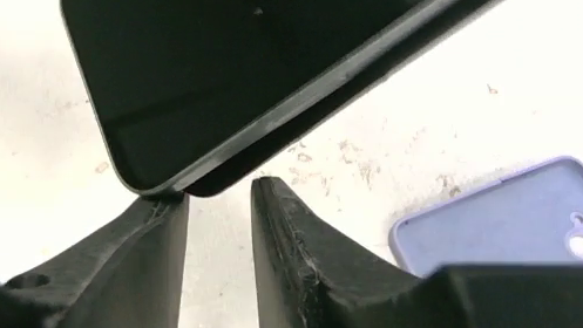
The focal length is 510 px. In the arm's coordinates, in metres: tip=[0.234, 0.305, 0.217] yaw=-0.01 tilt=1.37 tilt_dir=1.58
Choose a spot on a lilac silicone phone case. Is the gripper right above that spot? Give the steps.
Lilac silicone phone case: at (515, 216)
Going straight down, the gripper lands at: (218, 185)
Offset right in the image ≈ 0.185 m
Offset up in the image ≈ 0.055 m, after correcting for the viewing angle (in raw pixels, the point is below the landing spot)
Image right, in the arm's axes = (cos(yaw), sin(yaw)) = (cos(-0.01), sin(-0.01)) = (1.000, -0.010)
Image up, in the arm's axes = (-sin(yaw), cos(yaw)) = (0.010, 1.000)
Move = offset right * image right + offset up * image up = 0.185 * (1.000, -0.010) + 0.055 * (0.010, 1.000) = (0.186, 0.053) m
Target = tip + move = (0.234, 0.305) + (0.186, 0.053) = (0.420, 0.358) m
Length of the move = sqrt(0.186^2 + 0.053^2) = 0.193 m
Lined up (within 0.02 m)? 0.193 >= 0.02, so no
